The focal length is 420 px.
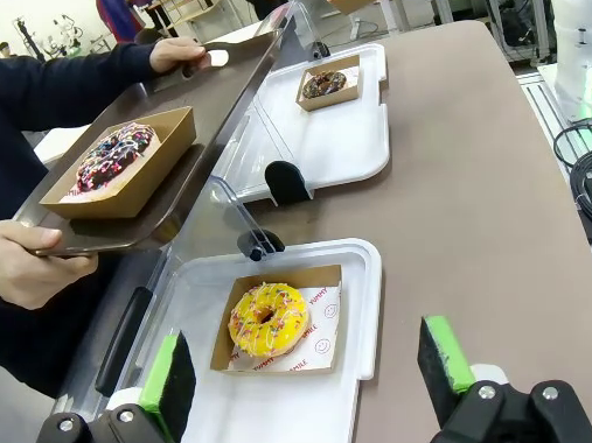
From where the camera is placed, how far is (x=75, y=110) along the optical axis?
0.646 meters

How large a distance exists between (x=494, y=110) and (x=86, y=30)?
4345 millimetres

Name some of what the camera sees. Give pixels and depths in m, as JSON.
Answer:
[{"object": "yellow donut", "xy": [269, 317], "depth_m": 0.480}]

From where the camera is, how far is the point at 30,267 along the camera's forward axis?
332mm

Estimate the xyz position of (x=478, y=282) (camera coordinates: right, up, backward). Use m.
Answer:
(0.200, -0.068, -0.432)

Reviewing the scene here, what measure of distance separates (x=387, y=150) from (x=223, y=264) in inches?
11.15

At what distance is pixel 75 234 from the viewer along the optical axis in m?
0.371

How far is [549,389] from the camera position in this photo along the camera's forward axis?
8.9 centimetres

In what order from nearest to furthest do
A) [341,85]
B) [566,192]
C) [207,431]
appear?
1. [207,431]
2. [566,192]
3. [341,85]

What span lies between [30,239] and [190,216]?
1.294ft

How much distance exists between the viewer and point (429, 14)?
2.959 metres

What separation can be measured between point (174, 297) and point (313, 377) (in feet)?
0.821

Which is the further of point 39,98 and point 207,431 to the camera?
point 39,98

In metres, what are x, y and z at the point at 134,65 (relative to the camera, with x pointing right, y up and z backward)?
(-0.261, 0.250, -0.618)

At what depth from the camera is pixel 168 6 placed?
348.9 cm

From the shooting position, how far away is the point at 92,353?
562mm

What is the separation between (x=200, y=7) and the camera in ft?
11.559

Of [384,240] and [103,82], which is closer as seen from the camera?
[384,240]
